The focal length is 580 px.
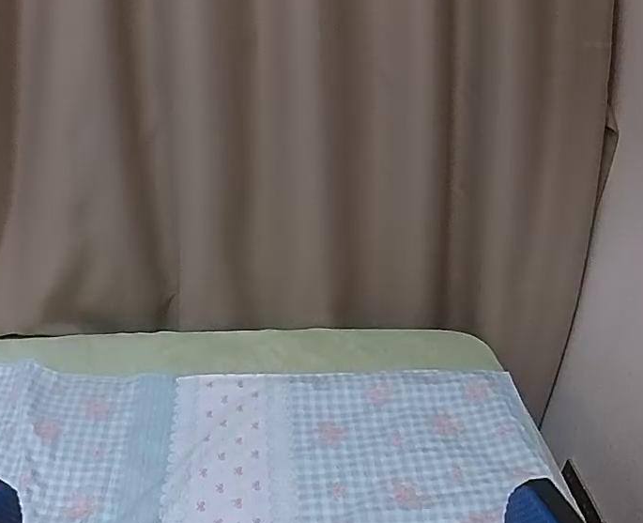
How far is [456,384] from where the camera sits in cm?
90.7

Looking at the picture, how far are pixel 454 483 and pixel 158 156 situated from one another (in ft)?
2.329

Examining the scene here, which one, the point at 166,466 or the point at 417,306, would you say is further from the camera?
the point at 417,306

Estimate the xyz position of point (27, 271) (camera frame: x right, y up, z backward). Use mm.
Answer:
(-539, -10, -970)

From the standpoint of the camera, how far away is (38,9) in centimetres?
80.9

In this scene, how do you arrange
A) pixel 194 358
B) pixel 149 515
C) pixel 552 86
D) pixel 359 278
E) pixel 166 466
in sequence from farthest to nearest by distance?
pixel 359 278 → pixel 194 358 → pixel 552 86 → pixel 166 466 → pixel 149 515

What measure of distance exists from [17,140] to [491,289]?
2.910ft

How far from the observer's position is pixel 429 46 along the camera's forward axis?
2.890 ft

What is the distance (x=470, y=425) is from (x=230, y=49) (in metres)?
0.693

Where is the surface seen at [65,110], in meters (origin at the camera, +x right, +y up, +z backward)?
(-0.419, 0.261, -0.876)

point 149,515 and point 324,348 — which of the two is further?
point 324,348

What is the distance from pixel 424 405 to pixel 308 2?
64.6 centimetres

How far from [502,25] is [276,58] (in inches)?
14.45

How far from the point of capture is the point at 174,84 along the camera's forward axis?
904 mm

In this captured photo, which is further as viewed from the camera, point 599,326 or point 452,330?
point 452,330

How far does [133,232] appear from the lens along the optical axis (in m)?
0.996

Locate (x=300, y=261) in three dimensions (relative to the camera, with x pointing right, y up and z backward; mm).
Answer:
(-37, 0, -1037)

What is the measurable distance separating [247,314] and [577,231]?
62.6 cm

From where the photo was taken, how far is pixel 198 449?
76.2 centimetres

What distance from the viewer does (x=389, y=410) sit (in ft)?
2.791

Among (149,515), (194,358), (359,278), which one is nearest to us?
(149,515)

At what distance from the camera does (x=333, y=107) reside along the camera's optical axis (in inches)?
36.31

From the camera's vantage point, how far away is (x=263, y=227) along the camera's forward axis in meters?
1.027
